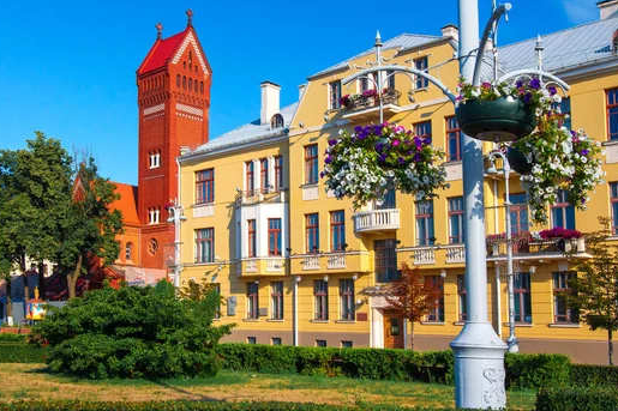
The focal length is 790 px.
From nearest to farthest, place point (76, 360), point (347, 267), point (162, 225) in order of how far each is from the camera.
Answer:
1. point (76, 360)
2. point (347, 267)
3. point (162, 225)

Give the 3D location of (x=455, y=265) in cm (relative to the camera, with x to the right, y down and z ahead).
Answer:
(594, 243, 3207)

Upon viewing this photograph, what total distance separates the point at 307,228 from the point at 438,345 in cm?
927

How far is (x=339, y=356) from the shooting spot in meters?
25.1

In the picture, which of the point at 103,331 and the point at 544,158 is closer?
the point at 544,158

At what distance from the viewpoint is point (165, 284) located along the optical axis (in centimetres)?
2899

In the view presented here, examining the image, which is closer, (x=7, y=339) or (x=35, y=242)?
(x=7, y=339)

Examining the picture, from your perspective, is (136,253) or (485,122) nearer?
(485,122)

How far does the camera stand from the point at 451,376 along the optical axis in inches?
876

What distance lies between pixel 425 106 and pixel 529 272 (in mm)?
8351

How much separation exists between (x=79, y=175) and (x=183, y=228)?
18582 mm

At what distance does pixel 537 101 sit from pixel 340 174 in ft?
9.32

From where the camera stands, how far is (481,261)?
27.9 feet

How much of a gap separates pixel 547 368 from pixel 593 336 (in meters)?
8.93

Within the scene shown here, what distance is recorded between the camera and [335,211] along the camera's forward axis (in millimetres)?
37064

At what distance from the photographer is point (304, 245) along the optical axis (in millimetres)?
38267

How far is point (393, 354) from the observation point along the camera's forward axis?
23.8m

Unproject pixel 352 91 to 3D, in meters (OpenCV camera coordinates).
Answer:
(1.99, -5.25, 36.29)

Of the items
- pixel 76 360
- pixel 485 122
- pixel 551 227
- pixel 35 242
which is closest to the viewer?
pixel 485 122

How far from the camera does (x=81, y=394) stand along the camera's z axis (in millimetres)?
18619

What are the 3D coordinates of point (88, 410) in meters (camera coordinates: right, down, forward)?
(-2.76, 2.56, 9.80)

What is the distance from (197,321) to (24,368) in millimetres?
8110

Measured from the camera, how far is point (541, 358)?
2087cm
